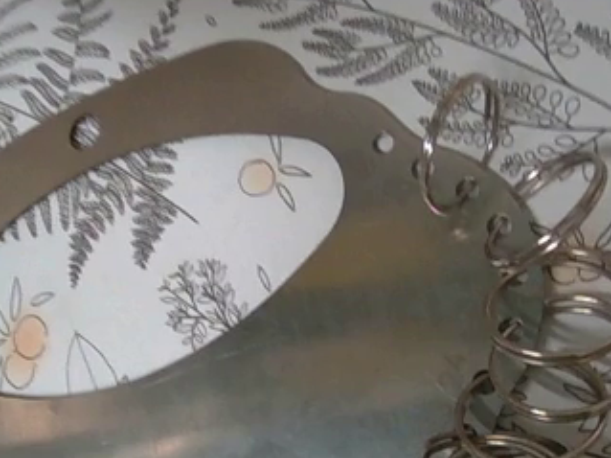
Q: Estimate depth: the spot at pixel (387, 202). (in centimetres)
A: Around 14 centimetres.
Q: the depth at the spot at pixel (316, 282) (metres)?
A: Around 0.14 metres.
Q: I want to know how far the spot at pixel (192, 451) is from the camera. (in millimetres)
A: Around 147 millimetres.
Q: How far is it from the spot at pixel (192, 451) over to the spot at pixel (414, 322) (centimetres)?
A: Around 5 centimetres.
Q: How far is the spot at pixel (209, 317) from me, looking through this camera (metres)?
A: Around 0.15 metres.
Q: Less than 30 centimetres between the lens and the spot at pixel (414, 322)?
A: Yep.
